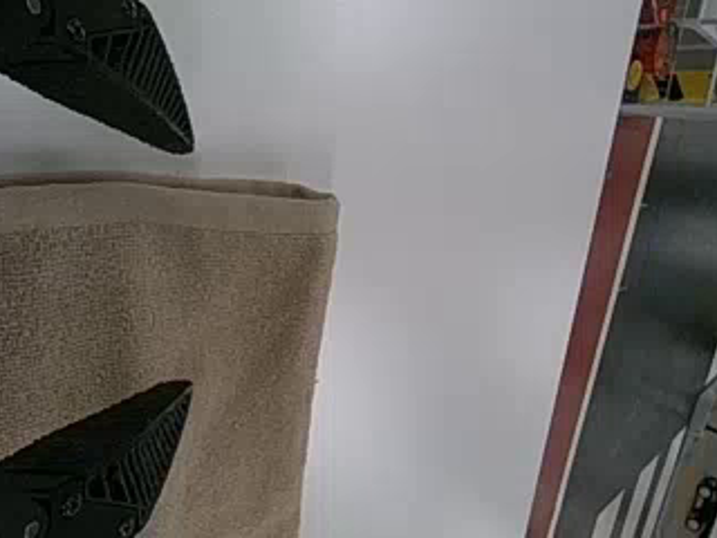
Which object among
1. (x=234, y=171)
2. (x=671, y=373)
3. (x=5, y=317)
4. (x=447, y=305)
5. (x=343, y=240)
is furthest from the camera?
(x=671, y=373)

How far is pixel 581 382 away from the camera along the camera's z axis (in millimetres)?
2858

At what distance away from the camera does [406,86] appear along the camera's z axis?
284 millimetres

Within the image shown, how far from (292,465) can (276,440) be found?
0.94 inches

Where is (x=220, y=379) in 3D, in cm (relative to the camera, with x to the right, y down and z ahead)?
(-7.3, 5.9, 26.2)

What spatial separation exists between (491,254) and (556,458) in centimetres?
309.2

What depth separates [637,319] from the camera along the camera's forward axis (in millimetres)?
3186

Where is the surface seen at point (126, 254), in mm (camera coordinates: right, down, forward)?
(-99, -6, 212)

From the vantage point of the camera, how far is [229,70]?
0.22m

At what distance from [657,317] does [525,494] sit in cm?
352.0

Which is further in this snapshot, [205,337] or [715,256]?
[715,256]

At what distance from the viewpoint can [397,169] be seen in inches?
11.72

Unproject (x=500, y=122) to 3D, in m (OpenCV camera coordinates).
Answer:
(0.105, -0.108, 0.351)

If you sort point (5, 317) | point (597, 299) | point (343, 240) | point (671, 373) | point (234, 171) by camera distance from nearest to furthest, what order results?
point (5, 317) → point (234, 171) → point (343, 240) → point (597, 299) → point (671, 373)

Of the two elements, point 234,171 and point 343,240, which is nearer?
point 234,171

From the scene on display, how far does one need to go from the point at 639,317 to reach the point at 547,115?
3376mm

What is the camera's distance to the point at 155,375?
23.5cm

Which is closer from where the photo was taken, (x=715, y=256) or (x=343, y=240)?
(x=343, y=240)

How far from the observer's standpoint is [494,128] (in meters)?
0.35

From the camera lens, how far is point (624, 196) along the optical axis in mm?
2566

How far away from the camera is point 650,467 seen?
177.60 inches

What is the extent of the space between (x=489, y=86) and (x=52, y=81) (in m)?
0.27

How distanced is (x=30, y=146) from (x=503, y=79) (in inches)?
11.30
